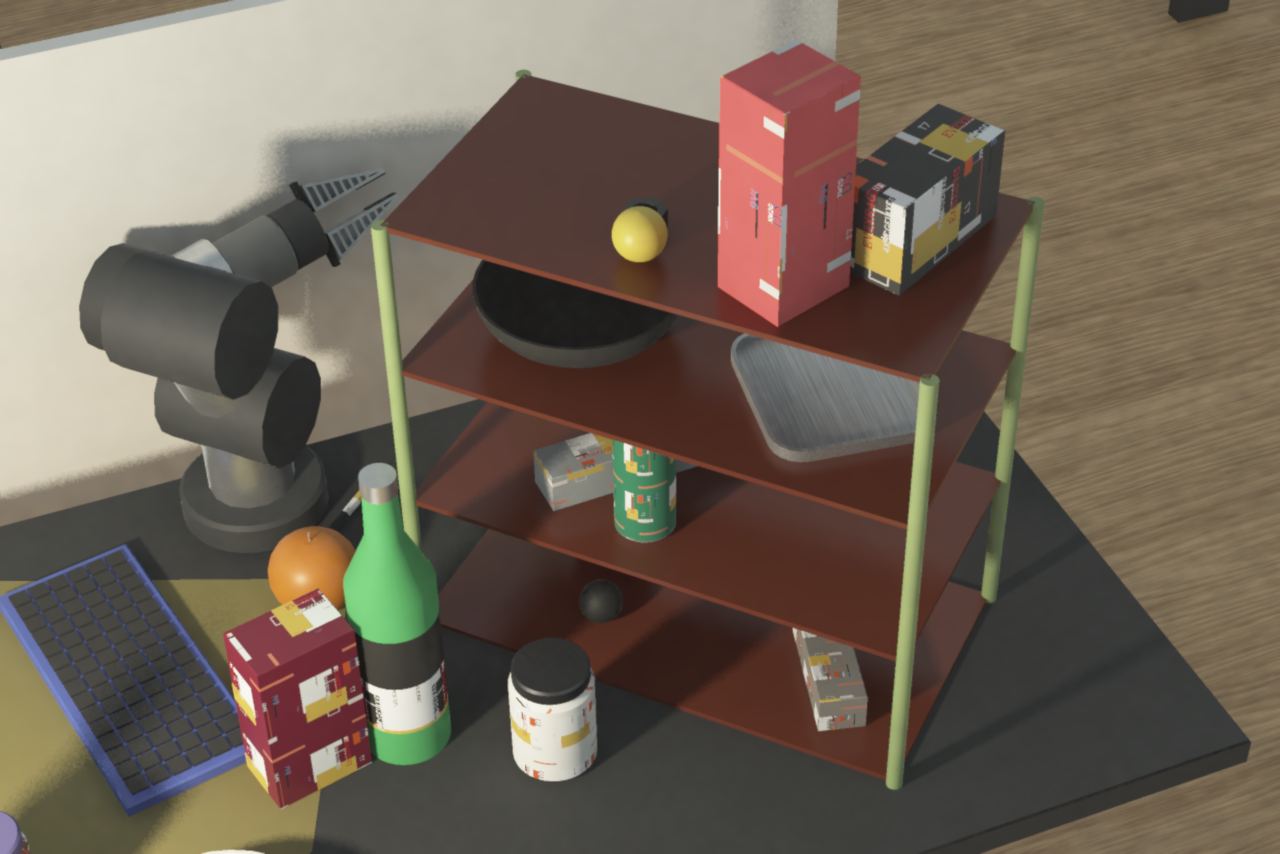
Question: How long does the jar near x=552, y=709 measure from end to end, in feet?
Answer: 0.4

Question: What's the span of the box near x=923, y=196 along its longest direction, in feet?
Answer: 0.5

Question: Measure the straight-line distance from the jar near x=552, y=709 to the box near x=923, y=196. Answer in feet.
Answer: 1.7

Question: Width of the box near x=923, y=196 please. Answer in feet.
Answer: 0.3

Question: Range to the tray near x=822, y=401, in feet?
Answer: 6.2

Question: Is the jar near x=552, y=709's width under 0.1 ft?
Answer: Nope

